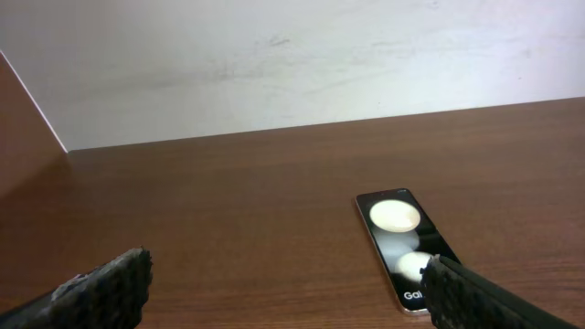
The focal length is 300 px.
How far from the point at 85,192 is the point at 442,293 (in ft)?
1.874

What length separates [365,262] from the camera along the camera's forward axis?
30.2cm

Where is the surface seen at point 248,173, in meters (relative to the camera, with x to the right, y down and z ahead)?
(-0.074, 0.013, 0.487)

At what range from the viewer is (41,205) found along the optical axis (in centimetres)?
48.2

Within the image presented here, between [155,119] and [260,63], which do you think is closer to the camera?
[260,63]

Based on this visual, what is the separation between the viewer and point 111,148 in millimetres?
652

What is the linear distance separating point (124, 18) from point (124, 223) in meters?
0.371

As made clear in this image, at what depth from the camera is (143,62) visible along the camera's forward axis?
56.8 cm

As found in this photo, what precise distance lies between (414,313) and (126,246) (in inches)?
13.18

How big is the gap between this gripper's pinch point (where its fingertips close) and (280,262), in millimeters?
232

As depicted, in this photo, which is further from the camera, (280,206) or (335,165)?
(335,165)

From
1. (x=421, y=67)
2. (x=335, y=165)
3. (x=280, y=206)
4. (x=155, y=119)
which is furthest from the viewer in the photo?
(x=155, y=119)

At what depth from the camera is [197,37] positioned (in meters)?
0.542

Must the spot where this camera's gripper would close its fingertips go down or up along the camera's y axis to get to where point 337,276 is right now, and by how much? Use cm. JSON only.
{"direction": "down", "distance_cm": 7.6}

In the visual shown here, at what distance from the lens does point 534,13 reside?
0.508 meters

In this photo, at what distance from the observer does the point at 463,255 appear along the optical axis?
29.3cm

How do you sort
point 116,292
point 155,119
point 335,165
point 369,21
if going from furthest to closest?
point 155,119 > point 369,21 > point 335,165 > point 116,292

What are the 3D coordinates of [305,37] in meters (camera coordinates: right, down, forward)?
(0.023, -0.233, 0.538)

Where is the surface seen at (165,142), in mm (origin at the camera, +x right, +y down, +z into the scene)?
(-277, -50, 644)

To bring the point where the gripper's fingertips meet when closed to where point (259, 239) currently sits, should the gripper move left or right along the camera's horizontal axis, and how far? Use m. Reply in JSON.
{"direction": "left", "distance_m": 0.039}

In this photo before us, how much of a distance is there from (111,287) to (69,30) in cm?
65.7

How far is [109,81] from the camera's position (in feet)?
1.932

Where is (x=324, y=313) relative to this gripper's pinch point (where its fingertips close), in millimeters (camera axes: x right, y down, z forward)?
(28, 97, 165)

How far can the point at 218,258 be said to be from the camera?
13.11 inches

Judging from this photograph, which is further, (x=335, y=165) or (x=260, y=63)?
(x=260, y=63)

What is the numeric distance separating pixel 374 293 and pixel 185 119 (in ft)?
1.686

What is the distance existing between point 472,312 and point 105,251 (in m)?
0.409
